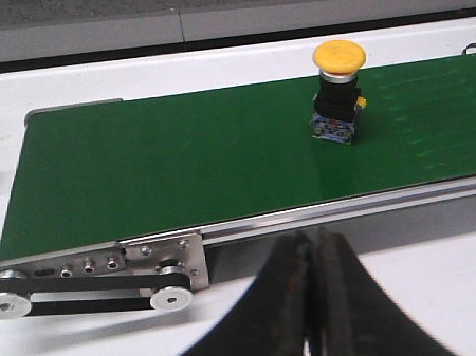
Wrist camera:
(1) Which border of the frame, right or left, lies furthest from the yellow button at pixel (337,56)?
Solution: left
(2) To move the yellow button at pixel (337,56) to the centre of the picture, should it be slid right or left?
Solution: left
